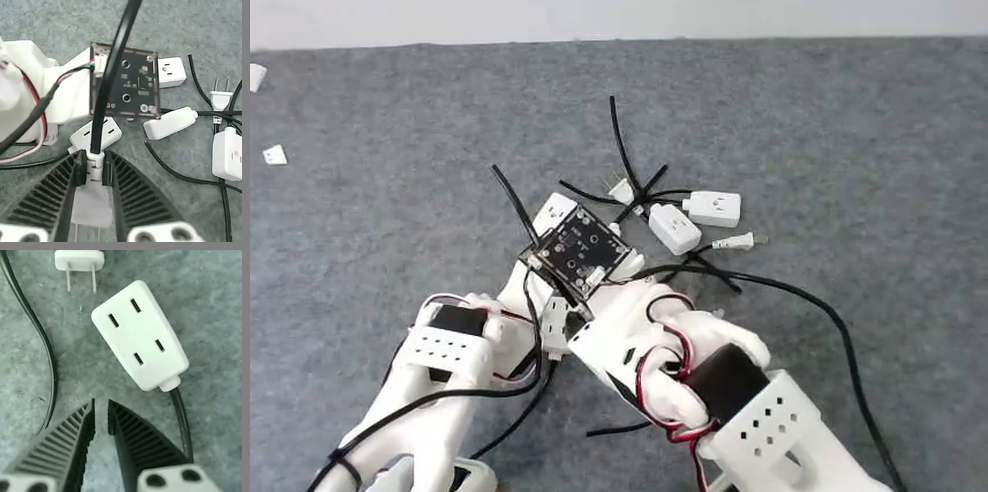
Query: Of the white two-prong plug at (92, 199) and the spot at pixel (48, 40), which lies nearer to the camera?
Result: The white two-prong plug at (92, 199).
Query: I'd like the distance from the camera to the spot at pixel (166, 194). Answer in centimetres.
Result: 24 cm.
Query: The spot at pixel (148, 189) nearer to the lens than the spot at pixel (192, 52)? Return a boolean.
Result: True
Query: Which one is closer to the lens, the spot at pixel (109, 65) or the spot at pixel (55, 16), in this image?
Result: The spot at pixel (109, 65).
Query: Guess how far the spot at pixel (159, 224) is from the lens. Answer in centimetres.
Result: 8 cm.
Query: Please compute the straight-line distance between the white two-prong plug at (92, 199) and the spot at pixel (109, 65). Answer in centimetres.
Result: 7 cm.
